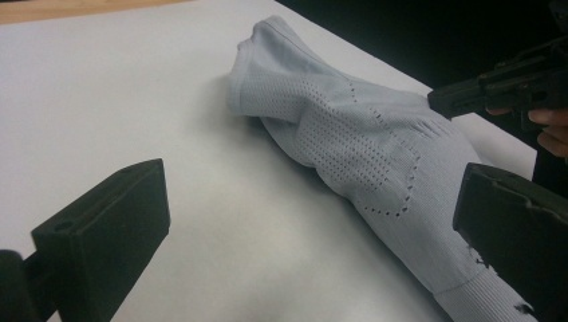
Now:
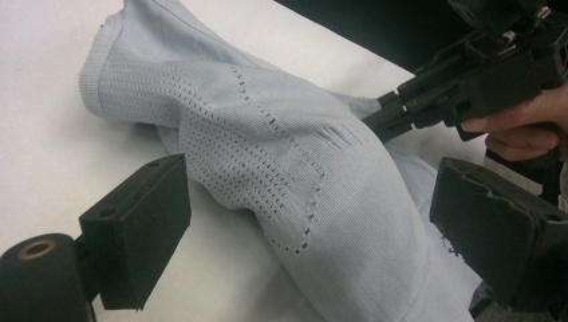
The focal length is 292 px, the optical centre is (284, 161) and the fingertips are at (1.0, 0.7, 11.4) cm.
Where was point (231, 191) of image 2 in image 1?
[341, 169]
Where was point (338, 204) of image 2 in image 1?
[432, 178]
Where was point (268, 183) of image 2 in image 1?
[374, 162]
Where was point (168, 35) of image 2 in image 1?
[286, 58]
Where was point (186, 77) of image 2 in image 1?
[313, 82]
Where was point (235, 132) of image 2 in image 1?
[347, 124]
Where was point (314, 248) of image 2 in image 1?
[413, 211]
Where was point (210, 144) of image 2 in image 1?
[325, 133]
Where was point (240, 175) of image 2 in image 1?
[351, 157]
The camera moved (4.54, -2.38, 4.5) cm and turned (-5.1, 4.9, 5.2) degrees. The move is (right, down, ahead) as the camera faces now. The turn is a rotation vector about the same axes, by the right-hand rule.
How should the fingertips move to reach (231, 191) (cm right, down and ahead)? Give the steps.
Match in image 1: (341, 169)
Lens distortion: small
Without the rotation = (341, 169) rotated by (5.1, -4.9, -5.2) degrees = (315, 139)
Disparity in x = 315 − 231 = 84 px
Pixels from centre = 315 − 284 = 31 px
Depth = (focal length × move right − pixels from centre × move ahead) ÷ disparity = (292 × 4.54 − 31 × 4.5) ÷ 84 = (1325.68 − 139.5) ÷ 84 = 1186.18 ÷ 84 = 14.1 cm
Right of the camera = (x − centre x) × depth ÷ focal length = (231 − 284) × 14.1 ÷ 292 = -2.6 cm
Down from the camera = (y − centre y) × depth ÷ focal length = (191 − 161) × 14.1 ÷ 292 = 1.4 cm
From the fingertips = (right, down, depth) − fingertips = (-2.6, 1.4, 14.1) − (1.0, 0.7, 11.4) = (-3.6, 0.7, 2.7) cm
Would closing now pinch that exact spot? no
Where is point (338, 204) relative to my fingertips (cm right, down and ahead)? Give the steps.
Match in image 1: (432, 178)
Lens distortion: small
Without the rotation = (432, 178) rotated by (5.1, -4.9, -5.2) degrees = (402, 140)
Disparity in x = 402 − 338 = 64 px
Pixels from centre = 402 − 284 = 118 px
Depth = (focal length × move right − pixels from centre × move ahead) ÷ disparity = (292 × 4.54 − 118 × 4.5) ÷ 64 = (1325.68 − 531) ÷ 64 = 794.68 ÷ 64 = 12.4 cm
Right of the camera = (x − centre x) × depth ÷ focal length = (338 − 284) × 12.4 ÷ 292 = 2.3 cm
Down from the camera = (y − centre y) × depth ÷ focal length = (204 − 161) × 12.4 ÷ 292 = 1.8 cm
From the fingertips = (right, down, depth) − fingertips = (2.3, 1.8, 12.4) − (1.0, 0.7, 11.4) = (1.3, 1.1, 1.0) cm
Would closing now pinch that exact spot? maybe
